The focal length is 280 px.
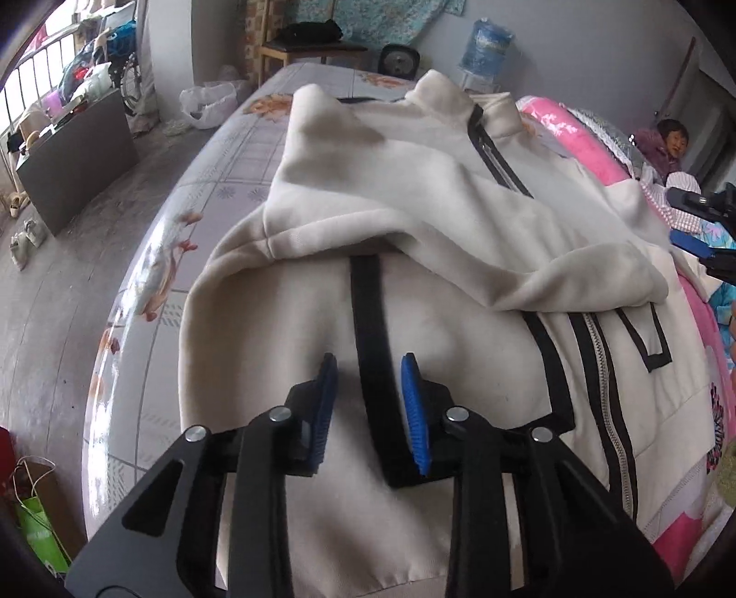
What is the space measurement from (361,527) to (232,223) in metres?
0.181

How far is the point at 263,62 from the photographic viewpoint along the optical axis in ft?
3.145

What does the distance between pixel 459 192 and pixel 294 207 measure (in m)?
0.132

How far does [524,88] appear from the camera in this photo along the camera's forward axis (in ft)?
4.535

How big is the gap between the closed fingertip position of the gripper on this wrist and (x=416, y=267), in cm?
6.6

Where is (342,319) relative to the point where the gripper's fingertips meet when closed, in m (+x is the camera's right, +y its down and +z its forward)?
(-0.013, -0.022, 0.006)

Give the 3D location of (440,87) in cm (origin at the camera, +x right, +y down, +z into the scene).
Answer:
(8.9, -25.7, 27.6)

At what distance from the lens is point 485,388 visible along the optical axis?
0.430 feet

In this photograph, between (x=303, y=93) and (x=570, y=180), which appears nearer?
(x=303, y=93)

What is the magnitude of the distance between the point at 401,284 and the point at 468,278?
3.7 centimetres

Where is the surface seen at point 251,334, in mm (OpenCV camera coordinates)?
(-54, 19, 121)

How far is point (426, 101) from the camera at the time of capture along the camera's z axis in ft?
0.943

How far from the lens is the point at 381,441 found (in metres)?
0.108

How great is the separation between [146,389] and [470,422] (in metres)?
0.141

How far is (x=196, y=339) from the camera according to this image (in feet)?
0.354

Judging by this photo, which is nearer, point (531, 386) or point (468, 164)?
point (531, 386)

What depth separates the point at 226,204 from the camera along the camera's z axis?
0.170m

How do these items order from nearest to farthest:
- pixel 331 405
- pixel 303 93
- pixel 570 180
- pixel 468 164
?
1. pixel 331 405
2. pixel 303 93
3. pixel 468 164
4. pixel 570 180

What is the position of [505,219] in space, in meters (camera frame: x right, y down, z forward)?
(0.109, -0.059, 0.204)

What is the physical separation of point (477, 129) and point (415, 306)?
0.953 ft

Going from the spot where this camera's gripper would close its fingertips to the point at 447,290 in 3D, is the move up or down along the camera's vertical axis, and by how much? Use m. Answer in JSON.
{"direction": "up", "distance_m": 0.036}

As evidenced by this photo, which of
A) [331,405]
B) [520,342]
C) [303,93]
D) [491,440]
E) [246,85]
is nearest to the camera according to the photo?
[491,440]

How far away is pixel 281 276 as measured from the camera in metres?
0.141

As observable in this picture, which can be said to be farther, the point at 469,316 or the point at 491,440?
the point at 469,316

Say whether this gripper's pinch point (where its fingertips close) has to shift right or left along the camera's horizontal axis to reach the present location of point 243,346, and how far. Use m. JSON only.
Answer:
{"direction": "left", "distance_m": 0.057}

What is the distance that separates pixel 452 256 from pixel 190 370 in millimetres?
137

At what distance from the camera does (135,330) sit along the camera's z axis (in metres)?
0.113
